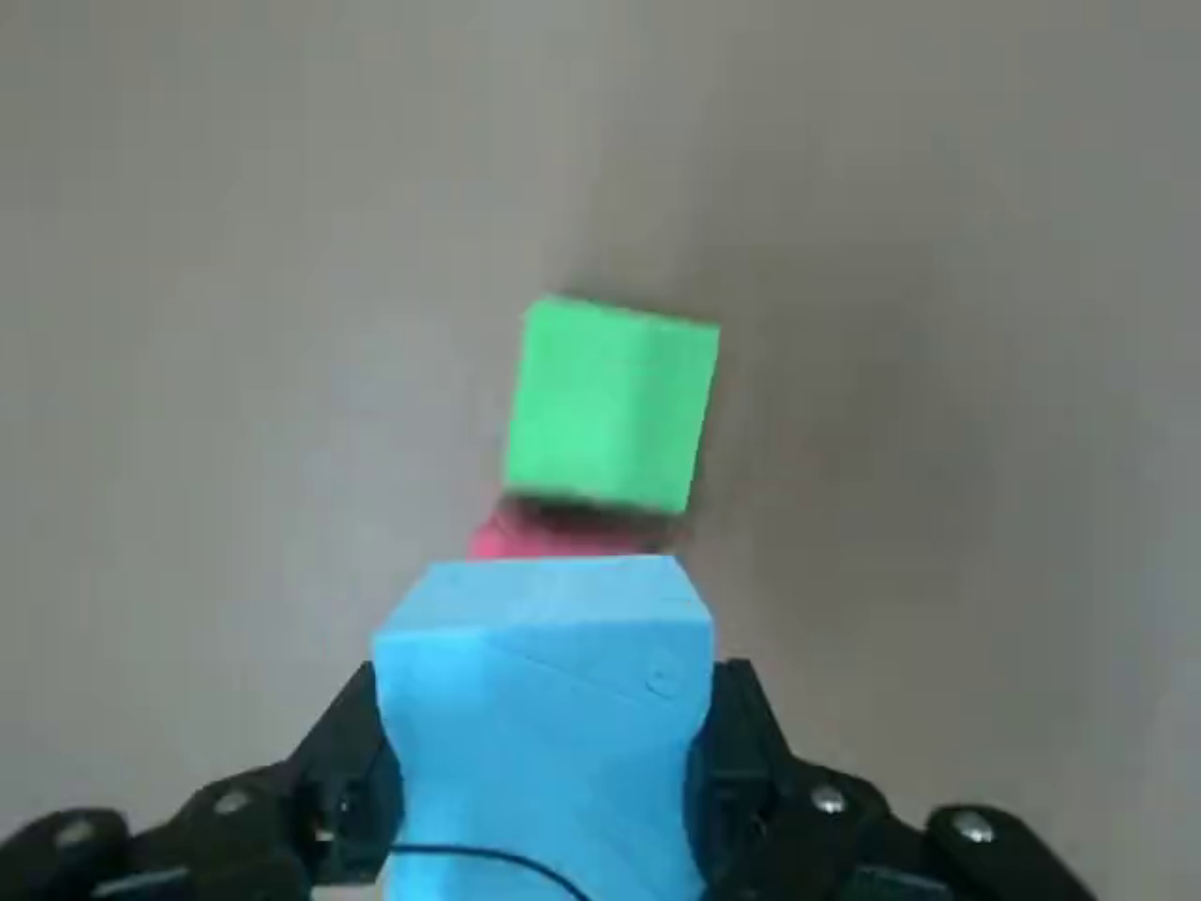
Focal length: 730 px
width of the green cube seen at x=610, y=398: 0.061 m
